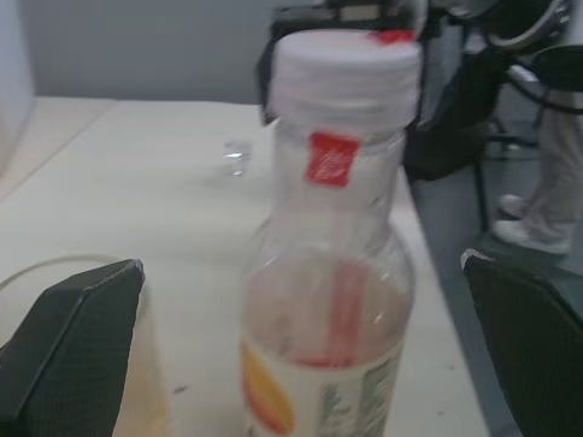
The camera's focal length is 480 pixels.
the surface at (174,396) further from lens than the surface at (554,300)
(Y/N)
Y
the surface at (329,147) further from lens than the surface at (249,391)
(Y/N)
N
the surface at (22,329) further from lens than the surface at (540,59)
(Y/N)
N
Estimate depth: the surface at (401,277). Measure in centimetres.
It's 16.0 cm away.
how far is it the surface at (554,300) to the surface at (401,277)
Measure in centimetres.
It comes to 8.6 cm.
